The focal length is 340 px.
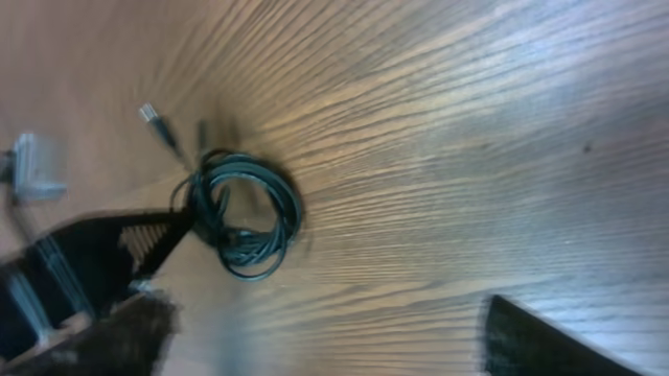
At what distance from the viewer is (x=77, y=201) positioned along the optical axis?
0.652 metres

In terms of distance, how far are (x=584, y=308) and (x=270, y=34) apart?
0.299m

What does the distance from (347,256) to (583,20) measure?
22.5 centimetres

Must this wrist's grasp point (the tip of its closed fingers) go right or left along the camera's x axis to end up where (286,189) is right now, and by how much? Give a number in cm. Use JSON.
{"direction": "left", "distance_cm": 4.1}

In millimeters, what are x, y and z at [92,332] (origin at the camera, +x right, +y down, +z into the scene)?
(-50, 31, 71)

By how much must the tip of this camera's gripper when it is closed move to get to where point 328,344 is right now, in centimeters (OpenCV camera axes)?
(-0.3, 12.5, 24.8)

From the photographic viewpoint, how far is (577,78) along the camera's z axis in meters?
0.178

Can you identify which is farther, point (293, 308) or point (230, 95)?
point (293, 308)

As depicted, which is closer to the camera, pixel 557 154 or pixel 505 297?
pixel 557 154

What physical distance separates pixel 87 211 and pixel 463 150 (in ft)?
2.279

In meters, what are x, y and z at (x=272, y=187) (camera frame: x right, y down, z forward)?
(-0.055, 0.001, 0.314)

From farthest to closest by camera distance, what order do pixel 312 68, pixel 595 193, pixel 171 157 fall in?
1. pixel 171 157
2. pixel 312 68
3. pixel 595 193

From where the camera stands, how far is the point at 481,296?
0.238 meters

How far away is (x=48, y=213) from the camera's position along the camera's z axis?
77.8cm

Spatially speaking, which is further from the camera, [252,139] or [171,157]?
[171,157]

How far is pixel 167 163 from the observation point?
1.405 ft

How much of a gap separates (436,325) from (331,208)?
0.126 metres

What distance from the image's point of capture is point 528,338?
7.3 cm

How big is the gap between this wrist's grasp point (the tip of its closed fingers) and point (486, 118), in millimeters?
167

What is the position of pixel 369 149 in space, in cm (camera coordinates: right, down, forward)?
(2.9, -2.8, 26.0)

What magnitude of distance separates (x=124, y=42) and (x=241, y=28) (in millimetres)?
212

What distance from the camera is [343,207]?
0.945 ft

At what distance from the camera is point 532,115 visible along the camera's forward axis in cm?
19.4

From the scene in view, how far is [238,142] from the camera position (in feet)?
1.121

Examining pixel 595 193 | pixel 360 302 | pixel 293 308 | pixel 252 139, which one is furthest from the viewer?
pixel 293 308

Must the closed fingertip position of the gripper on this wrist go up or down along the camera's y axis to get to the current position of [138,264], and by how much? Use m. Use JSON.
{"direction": "down", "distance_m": 0.022}

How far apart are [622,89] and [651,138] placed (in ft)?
0.093
